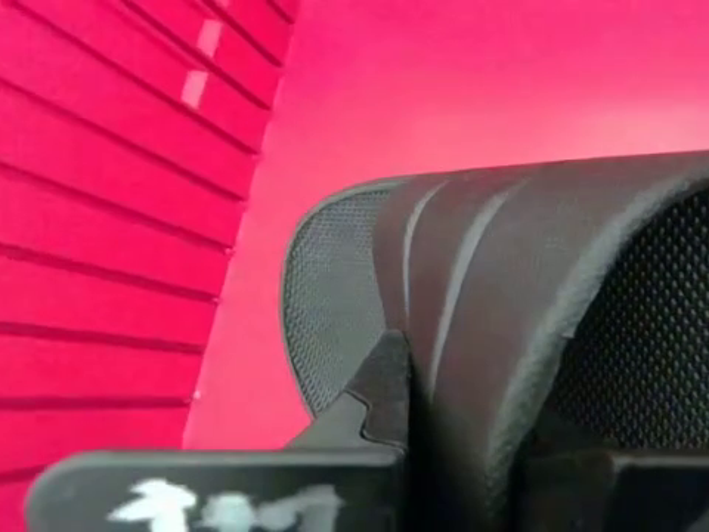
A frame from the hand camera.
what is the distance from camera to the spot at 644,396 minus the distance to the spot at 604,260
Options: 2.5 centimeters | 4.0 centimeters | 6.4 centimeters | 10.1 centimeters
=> 4.0 centimeters
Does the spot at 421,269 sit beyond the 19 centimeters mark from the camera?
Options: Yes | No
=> No
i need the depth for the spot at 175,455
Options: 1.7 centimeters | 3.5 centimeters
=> 3.5 centimeters
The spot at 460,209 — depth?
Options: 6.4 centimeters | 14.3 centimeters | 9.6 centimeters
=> 9.6 centimeters
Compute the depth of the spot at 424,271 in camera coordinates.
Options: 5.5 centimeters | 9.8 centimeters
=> 9.8 centimeters
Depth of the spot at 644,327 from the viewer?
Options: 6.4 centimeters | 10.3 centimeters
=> 10.3 centimeters
